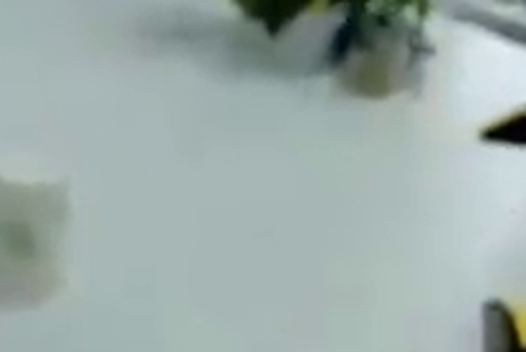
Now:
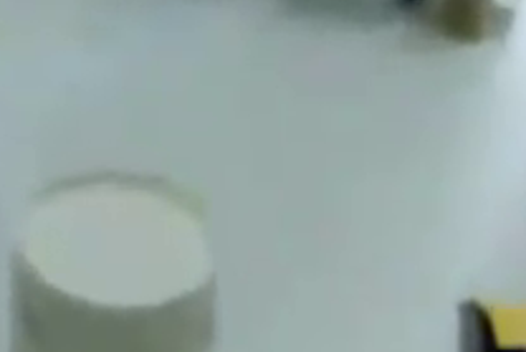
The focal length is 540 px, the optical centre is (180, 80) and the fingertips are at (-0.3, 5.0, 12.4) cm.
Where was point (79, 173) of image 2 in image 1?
[41, 200]
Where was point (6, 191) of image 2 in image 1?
out of view
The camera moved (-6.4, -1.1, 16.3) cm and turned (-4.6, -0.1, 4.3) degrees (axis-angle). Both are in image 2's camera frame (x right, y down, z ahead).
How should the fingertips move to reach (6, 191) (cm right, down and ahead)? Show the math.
Same point in image 1: out of view, so can't triangulate
Depth ~ 26.2 cm
Right of the camera ~ -8.9 cm
Down from the camera ~ 5.6 cm
From the fingertips = (right, down, depth) - fingertips = (-8.9, 5.6, 26.2) - (-0.3, 5.0, 12.4) = (-8.6, 0.6, 13.8) cm
Between the fingers? no
